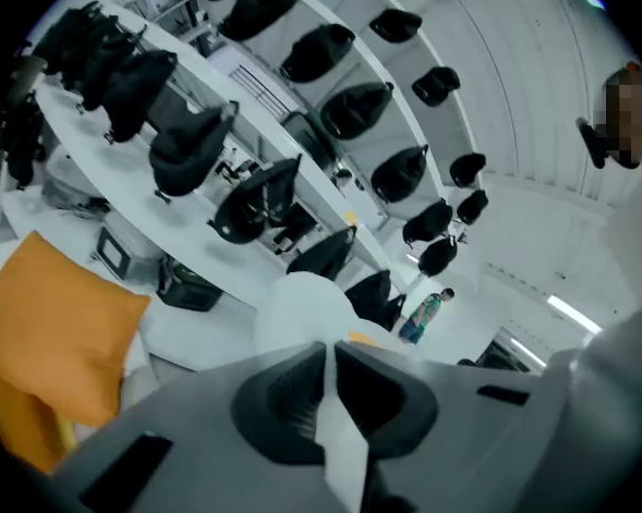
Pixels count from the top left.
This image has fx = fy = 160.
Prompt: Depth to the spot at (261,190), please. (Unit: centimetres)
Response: 33 cm.

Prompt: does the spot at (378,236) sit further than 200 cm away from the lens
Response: No.

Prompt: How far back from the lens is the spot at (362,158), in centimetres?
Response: 89 cm.

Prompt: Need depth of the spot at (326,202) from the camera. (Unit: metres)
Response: 0.45 m.

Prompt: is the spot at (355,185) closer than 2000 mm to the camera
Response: Yes.

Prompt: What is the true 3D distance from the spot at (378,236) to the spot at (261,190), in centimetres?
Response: 108 cm.

